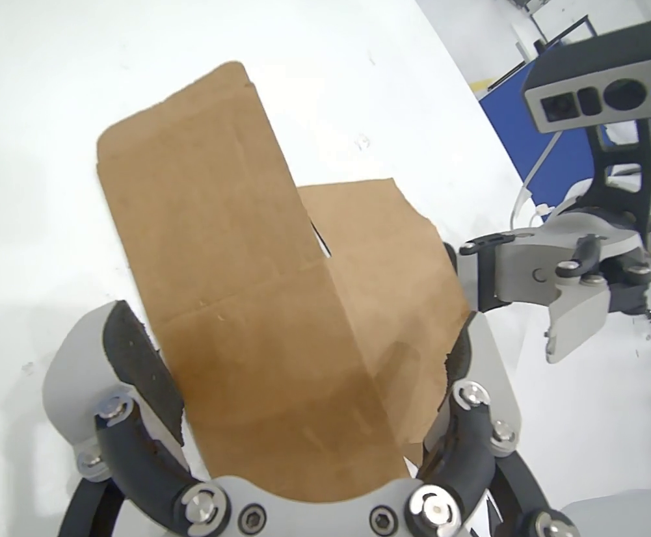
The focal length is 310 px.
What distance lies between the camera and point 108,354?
0.07m

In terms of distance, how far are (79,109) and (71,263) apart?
0.256ft

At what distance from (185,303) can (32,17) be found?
165mm

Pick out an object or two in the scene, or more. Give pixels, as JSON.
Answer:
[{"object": "carton", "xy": [249, 318]}]

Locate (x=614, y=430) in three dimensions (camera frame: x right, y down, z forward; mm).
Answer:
(2377, 1308, 2324)

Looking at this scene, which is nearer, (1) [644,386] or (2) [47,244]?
(2) [47,244]

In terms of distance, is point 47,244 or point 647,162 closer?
point 47,244

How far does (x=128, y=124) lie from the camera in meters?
0.15

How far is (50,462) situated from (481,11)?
625.1 centimetres

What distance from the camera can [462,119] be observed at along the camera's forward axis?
1.603 feet

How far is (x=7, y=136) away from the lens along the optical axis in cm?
12.1

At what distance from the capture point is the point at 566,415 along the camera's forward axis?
188.0cm

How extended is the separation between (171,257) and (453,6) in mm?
4986

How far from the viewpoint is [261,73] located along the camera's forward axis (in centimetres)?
23.8

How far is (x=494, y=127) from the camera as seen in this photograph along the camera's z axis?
1.06 m

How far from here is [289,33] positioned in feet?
0.92

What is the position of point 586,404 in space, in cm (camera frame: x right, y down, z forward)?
(191.4, 98.3, 213.4)

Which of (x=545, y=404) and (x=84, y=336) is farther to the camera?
(x=545, y=404)
